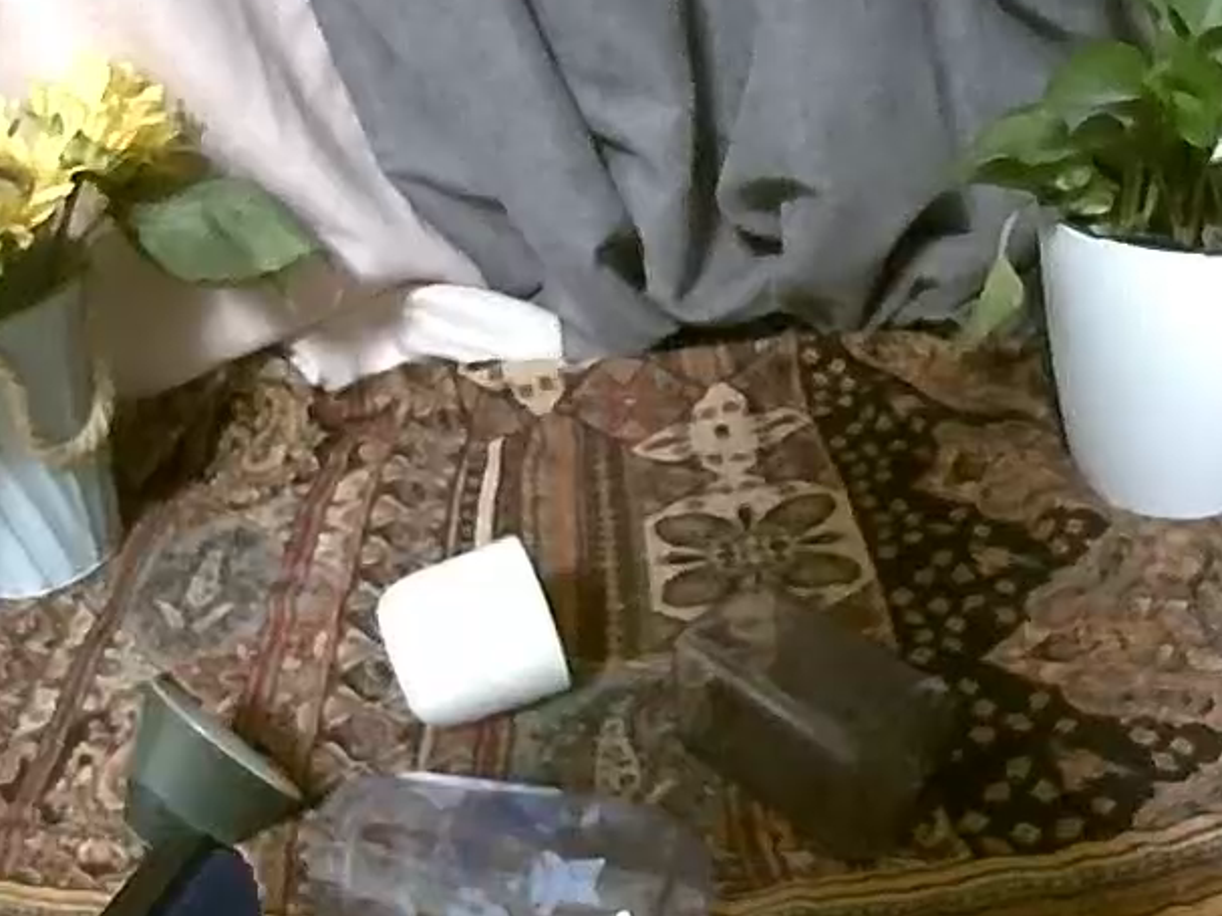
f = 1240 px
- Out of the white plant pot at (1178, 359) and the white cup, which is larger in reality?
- the white plant pot
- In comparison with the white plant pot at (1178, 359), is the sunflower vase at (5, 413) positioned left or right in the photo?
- left
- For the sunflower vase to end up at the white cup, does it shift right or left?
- right
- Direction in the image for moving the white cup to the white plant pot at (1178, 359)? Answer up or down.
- up
